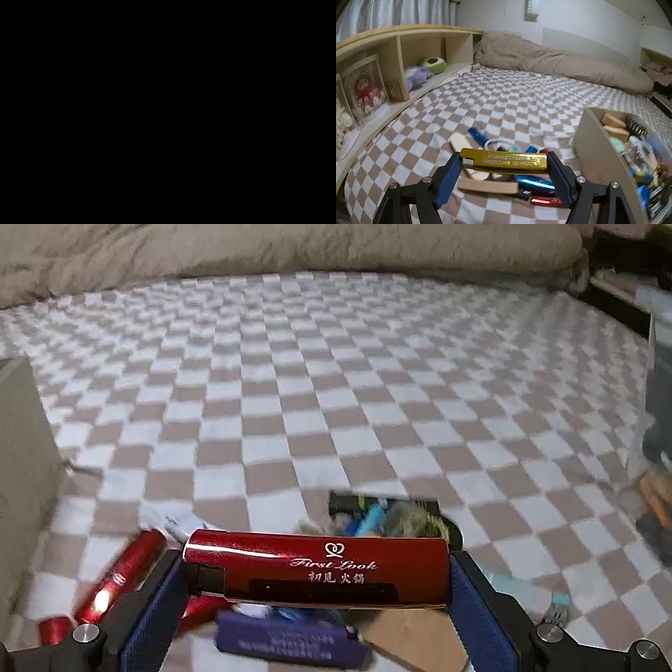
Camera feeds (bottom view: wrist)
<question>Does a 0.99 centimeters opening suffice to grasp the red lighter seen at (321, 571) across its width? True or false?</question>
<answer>false</answer>
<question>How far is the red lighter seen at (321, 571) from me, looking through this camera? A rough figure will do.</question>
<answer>approx. 10 centimeters</answer>
